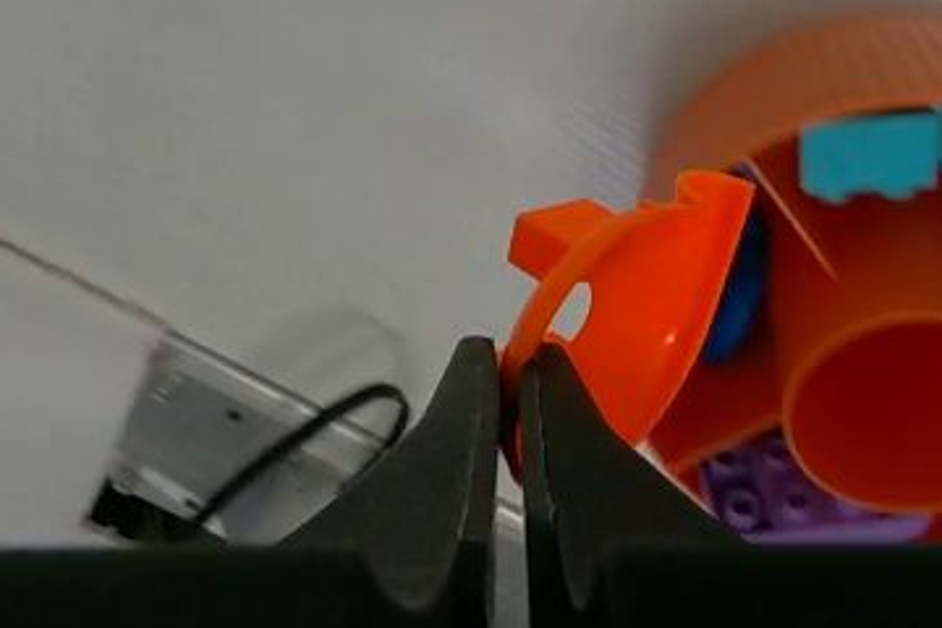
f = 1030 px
farther one between the purple lego at 757,488 and the blue lego at 867,153	purple lego
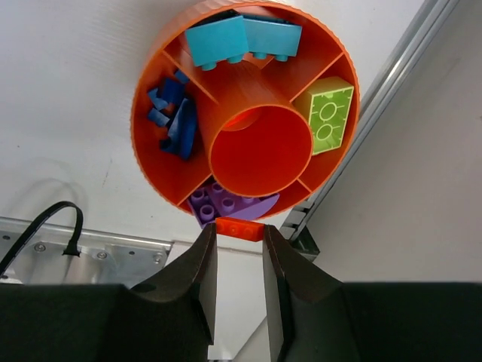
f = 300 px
farther one between the yellow-green lego at 324,105 and the blue lego at 216,41	yellow-green lego
